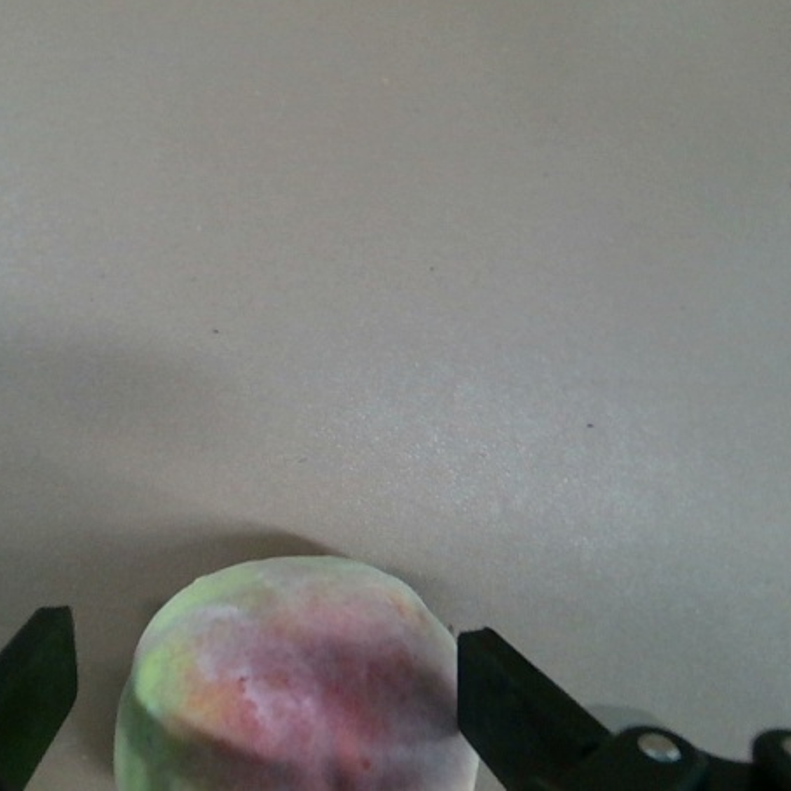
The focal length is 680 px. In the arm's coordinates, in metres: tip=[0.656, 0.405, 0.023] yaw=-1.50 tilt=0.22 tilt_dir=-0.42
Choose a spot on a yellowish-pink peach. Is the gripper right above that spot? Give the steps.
Yellowish-pink peach: pixel (288, 676)
Going straight down, the gripper lands at: (274, 620)
Gap right in the picture ≈ 0.002 m
Gap up in the picture ≈ -0.004 m
Picture right, in the arm's axes = (cos(yaw), sin(yaw)) = (cos(-1.50), sin(-1.50)) = (0.071, -0.997)
Picture up, in the arm's axes = (-sin(yaw), cos(yaw)) = (0.997, 0.071)
Move = gap right * picture right + gap up * picture up = 0.002 * (0.071, -0.997) + (-0.004) * (0.997, 0.071) = (-0.004, -0.002) m
New position = tip + move = (0.656, 0.405) + (-0.004, -0.002) = (0.652, 0.403) m
Distance to move = sqrt((-0.004)^2 + (-0.002)^2) = 0.004 m
Lined up (within 0.02 m)? 0.004 < 0.02, so yes
